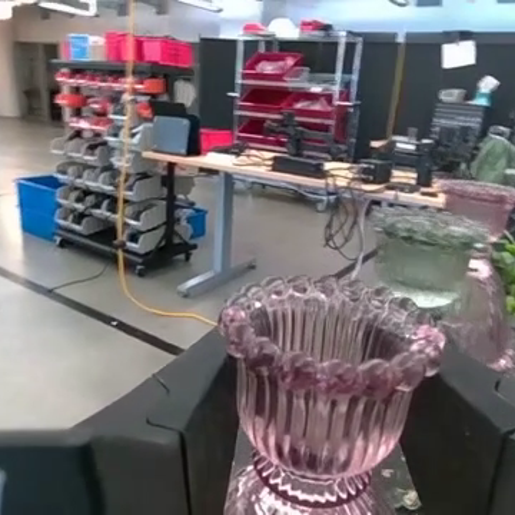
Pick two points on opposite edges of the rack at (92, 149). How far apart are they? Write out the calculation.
Physical size ≈ 112.4 cm
Edge pixels: (119, 62), (125, 258)
Apparent size = √((125 - 119)² + (258 - 62)²) = 196 px
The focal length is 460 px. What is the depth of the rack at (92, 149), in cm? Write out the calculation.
Distance = focal length · physical size / apparent size = 460 · 112.4 / 196 = 263.8 cm
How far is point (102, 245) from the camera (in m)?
2.97
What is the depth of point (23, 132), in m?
6.02
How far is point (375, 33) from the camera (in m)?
4.53
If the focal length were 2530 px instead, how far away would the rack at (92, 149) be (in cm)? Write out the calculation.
Distance = focal length · physical size / apparent size = 2530 · 112.4 / 196 = 1450.9 cm
